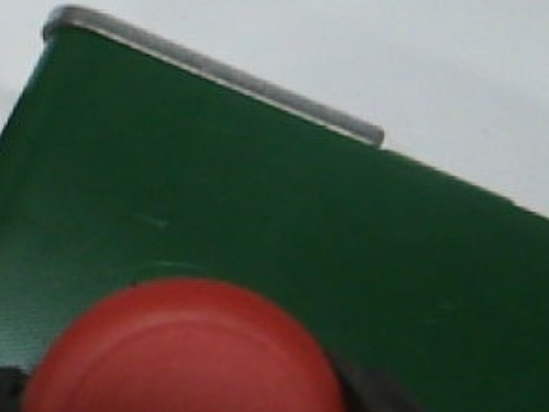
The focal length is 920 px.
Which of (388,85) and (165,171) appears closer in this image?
(165,171)

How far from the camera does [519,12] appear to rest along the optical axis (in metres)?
0.317

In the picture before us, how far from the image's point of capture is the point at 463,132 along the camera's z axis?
11.69 inches

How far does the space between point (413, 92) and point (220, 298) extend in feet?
0.652

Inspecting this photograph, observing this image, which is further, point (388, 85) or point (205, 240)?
point (388, 85)

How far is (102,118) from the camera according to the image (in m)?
0.197

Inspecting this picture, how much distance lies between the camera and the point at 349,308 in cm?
19.7

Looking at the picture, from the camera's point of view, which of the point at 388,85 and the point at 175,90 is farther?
the point at 388,85

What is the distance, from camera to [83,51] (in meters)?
0.201

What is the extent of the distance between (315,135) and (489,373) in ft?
0.207

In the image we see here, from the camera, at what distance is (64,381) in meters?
0.104

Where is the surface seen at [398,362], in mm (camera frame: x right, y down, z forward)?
(26, 33, 196)

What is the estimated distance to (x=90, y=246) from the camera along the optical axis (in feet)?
0.617

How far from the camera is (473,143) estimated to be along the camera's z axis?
0.296 meters

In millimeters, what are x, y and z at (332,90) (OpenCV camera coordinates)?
(18, -36, 291)

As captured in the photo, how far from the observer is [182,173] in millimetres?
198

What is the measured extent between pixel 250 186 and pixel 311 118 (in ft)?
0.072

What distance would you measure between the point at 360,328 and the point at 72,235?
2.51 inches

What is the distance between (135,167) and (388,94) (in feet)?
0.401

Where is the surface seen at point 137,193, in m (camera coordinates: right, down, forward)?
(-0.029, -0.003, 0.194)

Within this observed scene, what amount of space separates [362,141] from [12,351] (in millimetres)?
89
